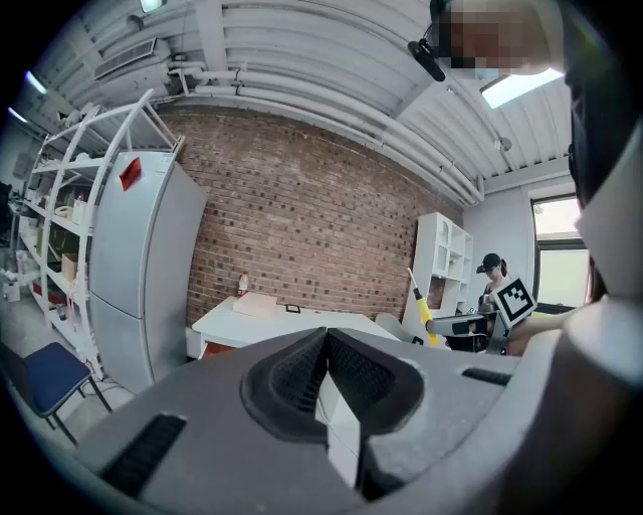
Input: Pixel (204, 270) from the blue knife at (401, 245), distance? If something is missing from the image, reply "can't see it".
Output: can't see it
